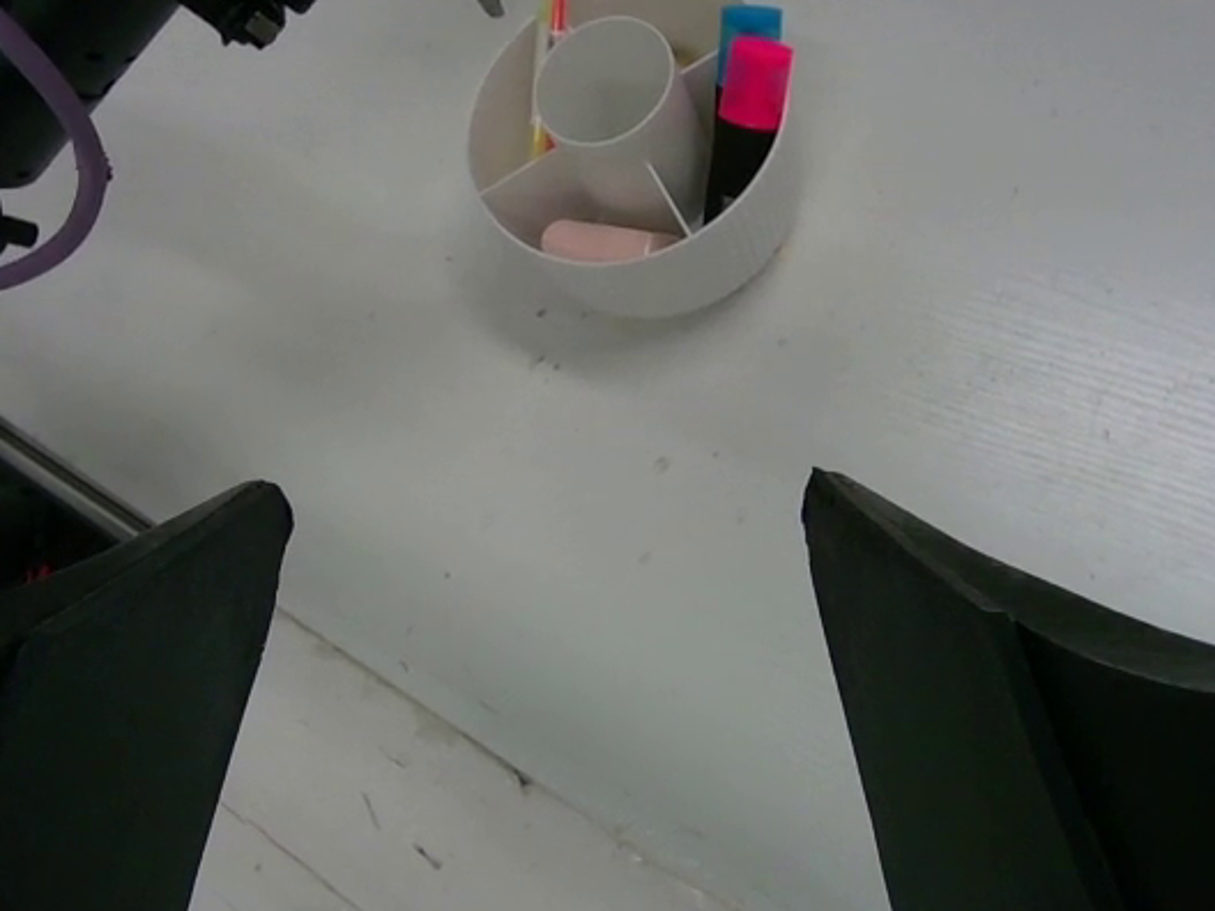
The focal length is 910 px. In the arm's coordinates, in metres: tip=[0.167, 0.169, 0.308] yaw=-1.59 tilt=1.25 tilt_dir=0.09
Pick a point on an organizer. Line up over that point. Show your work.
Organizer: pixel (528, 194)
Where the gripper would land: (778, 636)
Error right in the picture ≈ -0.085 m
Error up in the picture ≈ 0.194 m
Picture right, in the arm's axes = (cos(yaw), sin(yaw)) = (cos(-1.59), sin(-1.59)) = (-0.019, -1.000)
Picture up, in the arm's axes = (-sin(yaw), cos(yaw)) = (1.000, -0.019)
Move = error right * picture right + error up * picture up = -0.085 * (-0.019, -1.000) + 0.194 * (1.000, -0.019) = (0.196, 0.081) m
Goal = tip + move = (0.167, 0.169) + (0.196, 0.081) = (0.363, 0.250) m
Distance to move = sqrt(0.196^2 + 0.081^2) = 0.212 m
Lined up already (within 0.02 m)? 0.212 >= 0.02, so no
